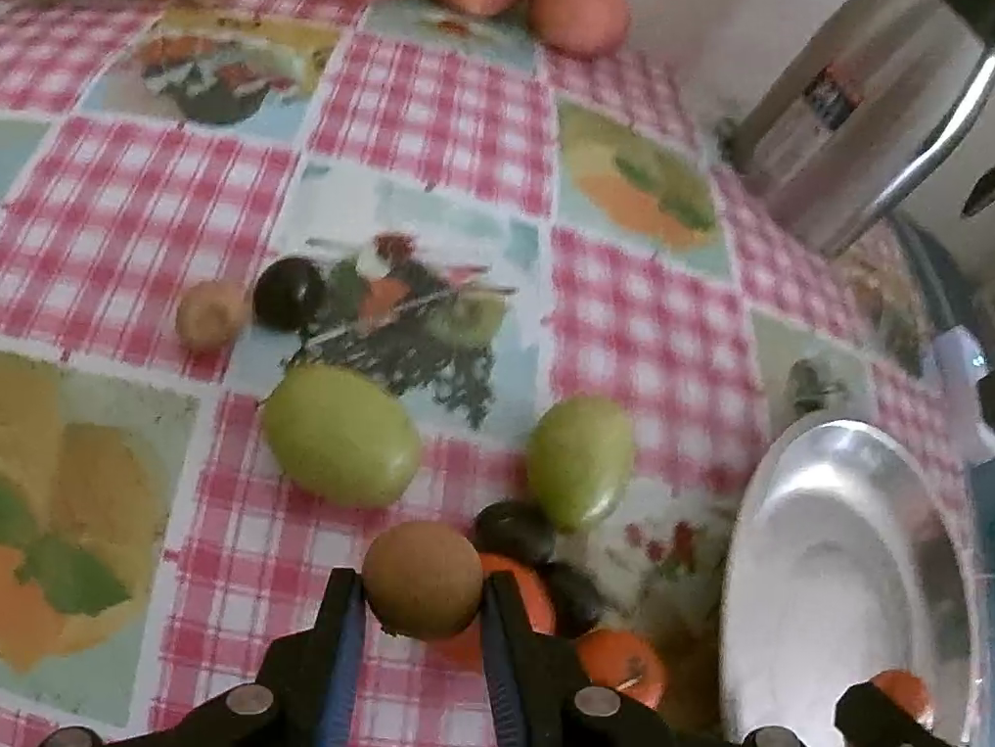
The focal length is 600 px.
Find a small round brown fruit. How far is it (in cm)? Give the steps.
Position in the image: (423, 567)
Opposite edges: (363, 580), (480, 580)
Size in the image = 480 − 363 = 117 px
Physical size ≈ 2.3 cm
Depth = focal length × physical size ÷ size in the image = 600 × 2.3 ÷ 117 = 11.8 cm
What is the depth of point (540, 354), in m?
0.248
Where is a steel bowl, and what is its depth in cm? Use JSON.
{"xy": [846, 576], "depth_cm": 25.2}
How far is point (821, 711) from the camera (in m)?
0.219
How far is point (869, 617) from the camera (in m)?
0.248
